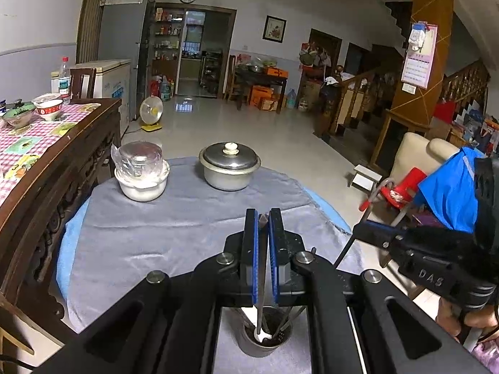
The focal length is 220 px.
Q1. Looking at the metal pot at <230, 163>, how wide is it? Report lengths in inches.
A1. 7.5 inches

Q2. Quick one: depth of the metal pot at <230, 163>? Report lengths in inches.
A2. 28.5 inches

